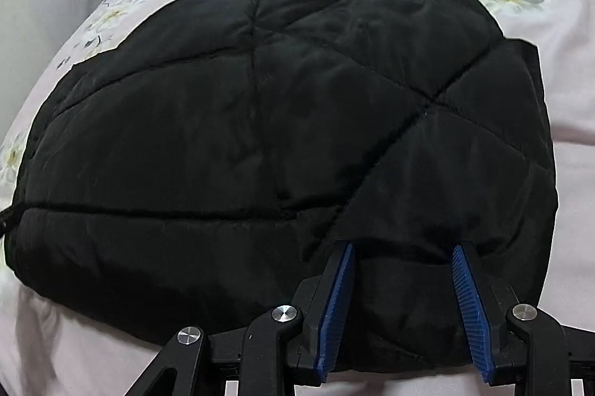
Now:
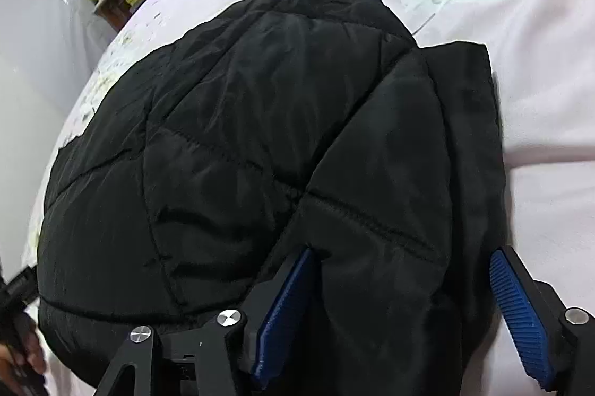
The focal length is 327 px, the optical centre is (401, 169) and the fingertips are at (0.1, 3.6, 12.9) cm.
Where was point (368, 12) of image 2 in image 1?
[470, 2]
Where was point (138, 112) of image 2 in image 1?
[239, 20]
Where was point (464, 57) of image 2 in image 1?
[528, 52]
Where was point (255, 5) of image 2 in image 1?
out of view
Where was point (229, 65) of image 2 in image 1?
[349, 5]
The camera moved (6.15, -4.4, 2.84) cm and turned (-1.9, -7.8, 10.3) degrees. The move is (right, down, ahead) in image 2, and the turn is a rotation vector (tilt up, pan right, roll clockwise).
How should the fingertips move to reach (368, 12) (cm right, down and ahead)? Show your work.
In image 1: (470, 2)
Lens distortion: large, but it has little effect on this depth
Corrected for the turn = (470, 2) rotated by (1.9, 7.8, -10.3) degrees = (485, -32)
Shift in x = 485 - 368 = 117 px
Pixels from centre = 485 - 401 = 84 px
Depth = (focal length * move right - pixels from centre * move ahead) / shift = (327 * 6.15 - 84 * 2.84) / 117 = (2011.05 - 238.56) / 117 = 1772.49 / 117 = 15.1 cm
Right of the camera: about -1.6 cm
Down from the camera: about -7.9 cm
Offset = (right, down, depth) - fingertips = (-1.6, -7.9, 15.1) - (0.1, 3.6, 12.9) = (-1.7, -11.5, 2.2) cm
Between the fingers? no
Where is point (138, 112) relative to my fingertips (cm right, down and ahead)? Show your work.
In image 1: (239, 20)
Lens distortion: too large to triangulate
Depth: about 13.6 cm
Right of the camera: about -14.6 cm
Down from the camera: about -3.2 cm
Offset = (right, down, depth) - fingertips = (-14.6, -3.2, 13.6) - (0.1, 3.6, 12.9) = (-14.7, -6.8, 0.7) cm
Between the fingers? no
